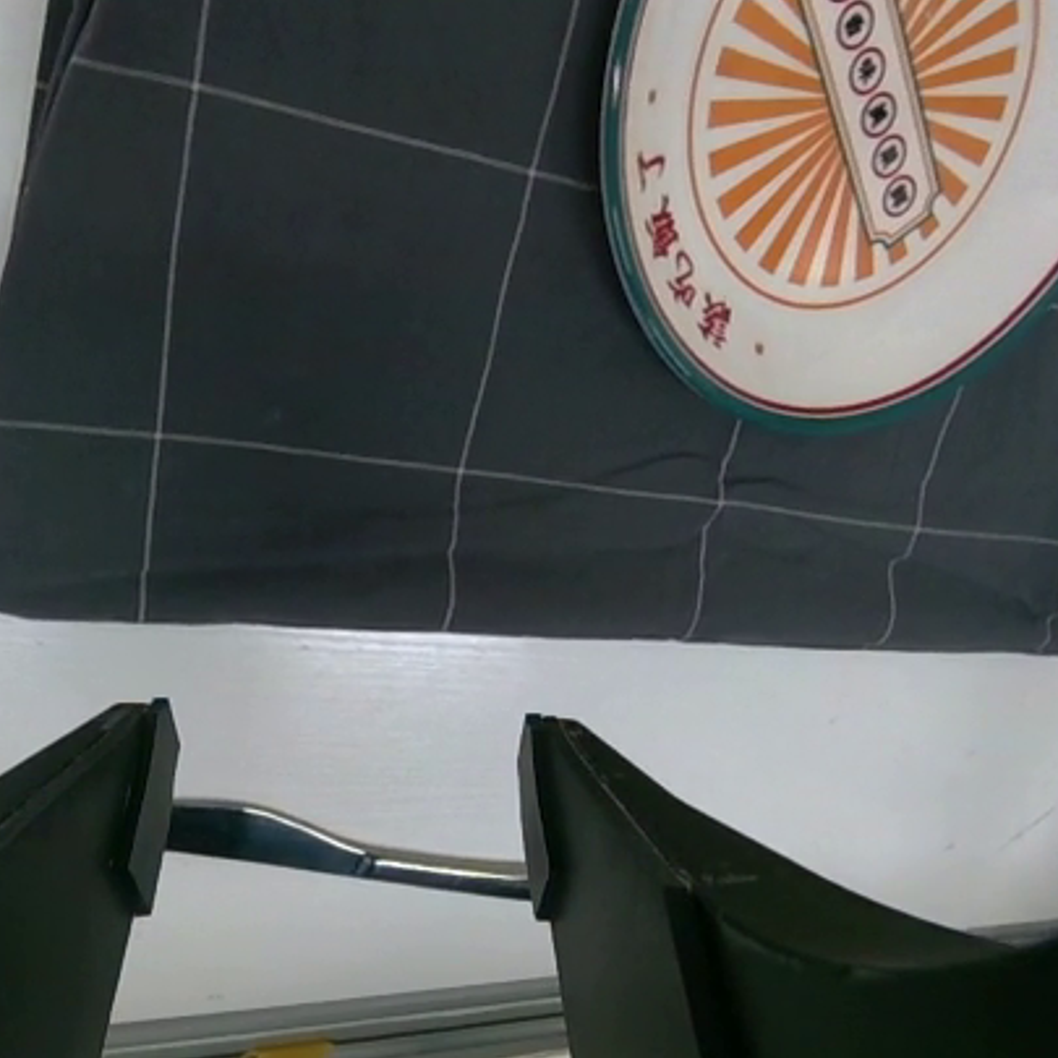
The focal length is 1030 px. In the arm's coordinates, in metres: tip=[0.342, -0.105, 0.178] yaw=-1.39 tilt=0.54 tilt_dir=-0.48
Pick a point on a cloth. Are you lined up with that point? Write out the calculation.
Cloth: at (325, 372)
Going straight down, the gripper lands at: (163, 437)
Offset right in the image ≈ 0.048 m
Offset up in the image ≈ 0.014 m
Image right, in the arm's axes = (cos(yaw), sin(yaw)) = (cos(-1.39), sin(-1.39)) = (0.180, -0.984)
Image up, in the arm's axes = (-sin(yaw), cos(yaw)) = (0.984, 0.180)
Move = offset right × image right + offset up × image up = 0.048 × (0.180, -0.984) + 0.014 × (0.984, 0.180) = (0.022, -0.045) m
New position = tip + move = (0.342, -0.105) + (0.022, -0.045) = (0.364, -0.150) m
Distance to move = √(0.022² + (-0.045)²) = 0.050 m
Lined up (within 0.02 m)? 0.050 ≥ 0.02, so no
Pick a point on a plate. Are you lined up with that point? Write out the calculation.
Plate: at (860, 176)
Going straight down, the gripper lands at: (163, 437)
Offset right in the image ≈ 0.222 m
Offset up in the image ≈ 0.063 m
Image right, in the arm's axes = (cos(yaw), sin(yaw)) = (cos(-1.39), sin(-1.39)) = (0.180, -0.984)
Image up, in the arm's axes = (-sin(yaw), cos(yaw)) = (0.984, 0.180)
Move = offset right × image right + offset up × image up = 0.222 × (0.180, -0.984) + 0.063 × (0.984, 0.180) = (0.102, -0.207) m
New position = tip + move = (0.342, -0.105) + (0.102, -0.207) = (0.444, -0.312) m
Distance to move = √(0.102² + (-0.207)²) = 0.231 m
Lined up (within 0.02 m)? 0.231 ≥ 0.02, so no
